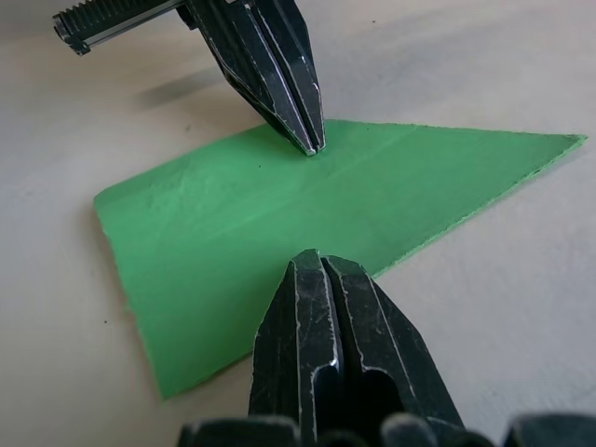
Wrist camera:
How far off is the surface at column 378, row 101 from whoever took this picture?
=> Estimated at 147 millimeters.
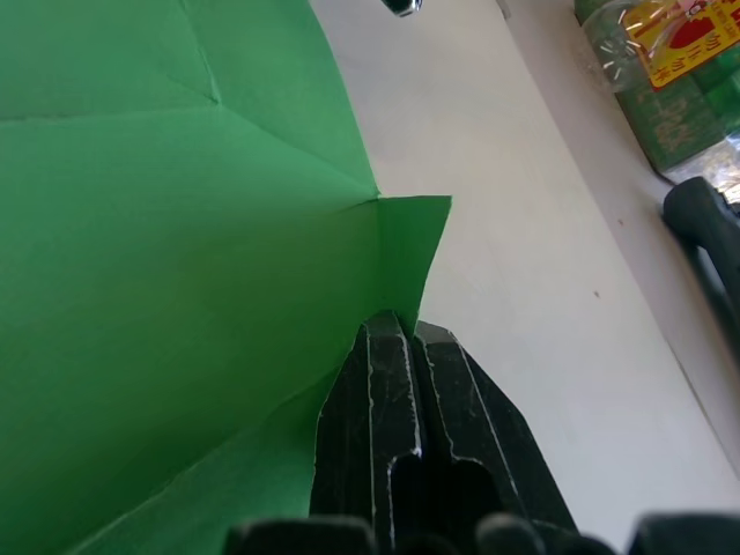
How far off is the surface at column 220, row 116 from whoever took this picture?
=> Estimated at 116 millimeters.
